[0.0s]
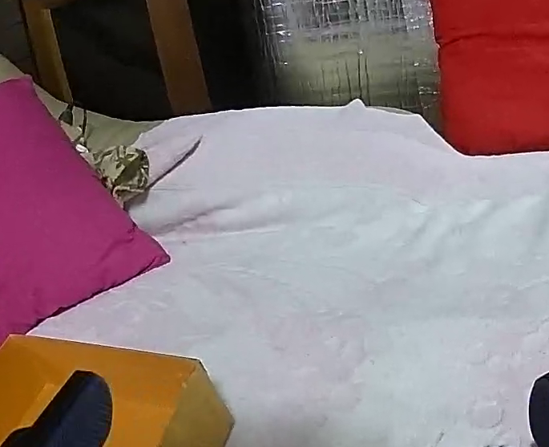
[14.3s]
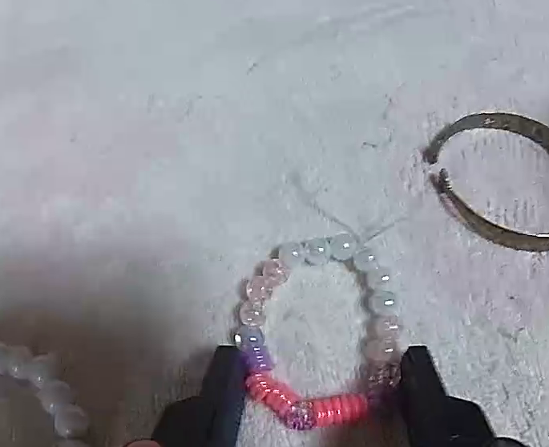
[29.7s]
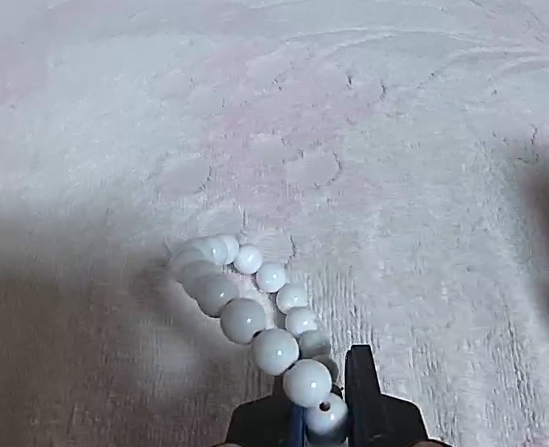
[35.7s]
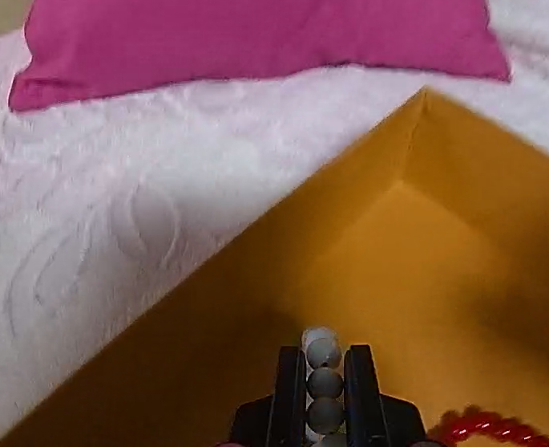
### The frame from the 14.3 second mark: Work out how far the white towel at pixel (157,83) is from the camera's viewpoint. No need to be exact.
21 centimetres

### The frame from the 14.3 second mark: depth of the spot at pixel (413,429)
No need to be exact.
9 centimetres

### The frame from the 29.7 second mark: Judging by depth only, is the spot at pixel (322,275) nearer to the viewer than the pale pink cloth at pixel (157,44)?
yes

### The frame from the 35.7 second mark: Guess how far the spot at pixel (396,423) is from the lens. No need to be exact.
8 centimetres

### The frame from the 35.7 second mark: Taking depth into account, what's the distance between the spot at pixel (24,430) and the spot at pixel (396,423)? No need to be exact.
9 centimetres

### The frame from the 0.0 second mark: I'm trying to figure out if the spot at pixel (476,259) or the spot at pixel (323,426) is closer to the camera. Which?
the spot at pixel (323,426)

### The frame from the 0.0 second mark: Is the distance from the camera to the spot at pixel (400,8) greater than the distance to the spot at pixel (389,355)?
yes

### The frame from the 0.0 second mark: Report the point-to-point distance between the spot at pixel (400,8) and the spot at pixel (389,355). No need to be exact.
81 centimetres

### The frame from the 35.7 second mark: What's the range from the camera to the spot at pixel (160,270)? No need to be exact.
21 centimetres

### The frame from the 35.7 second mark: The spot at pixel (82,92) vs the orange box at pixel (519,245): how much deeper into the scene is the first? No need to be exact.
6 centimetres

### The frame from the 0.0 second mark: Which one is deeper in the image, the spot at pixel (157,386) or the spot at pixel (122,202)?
the spot at pixel (122,202)

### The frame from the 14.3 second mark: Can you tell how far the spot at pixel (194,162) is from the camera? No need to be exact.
17 centimetres

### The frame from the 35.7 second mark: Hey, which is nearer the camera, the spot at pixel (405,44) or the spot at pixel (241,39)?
the spot at pixel (241,39)

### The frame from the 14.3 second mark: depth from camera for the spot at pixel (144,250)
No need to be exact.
15 centimetres

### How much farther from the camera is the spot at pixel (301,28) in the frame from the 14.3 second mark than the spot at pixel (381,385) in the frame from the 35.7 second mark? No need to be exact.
6 centimetres

